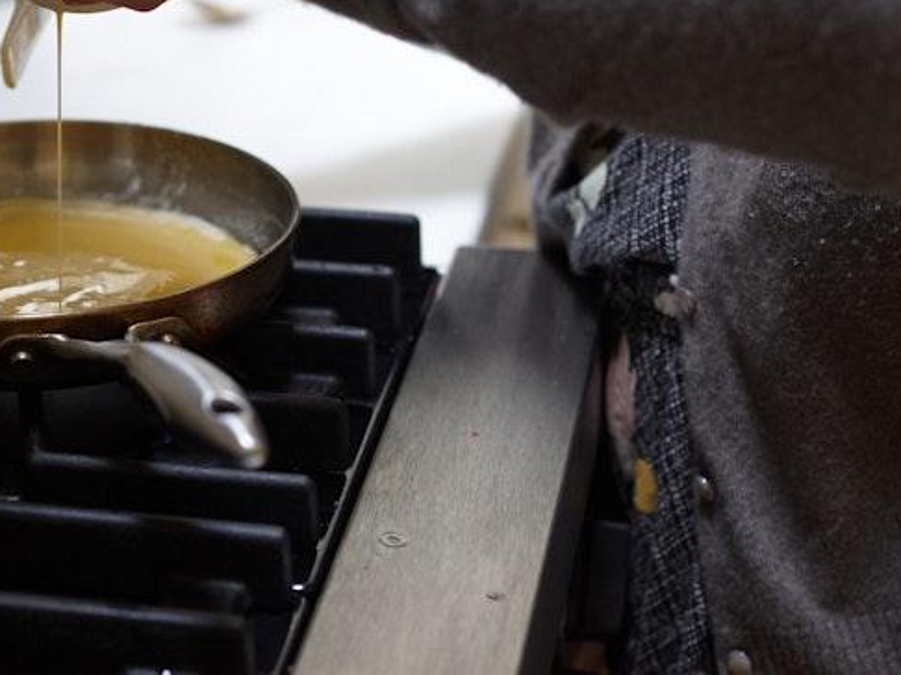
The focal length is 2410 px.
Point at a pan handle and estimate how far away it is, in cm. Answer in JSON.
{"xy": [162, 384], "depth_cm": 96.5}
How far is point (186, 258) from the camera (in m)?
1.232
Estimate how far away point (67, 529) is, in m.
0.995
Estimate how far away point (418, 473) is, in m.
1.104
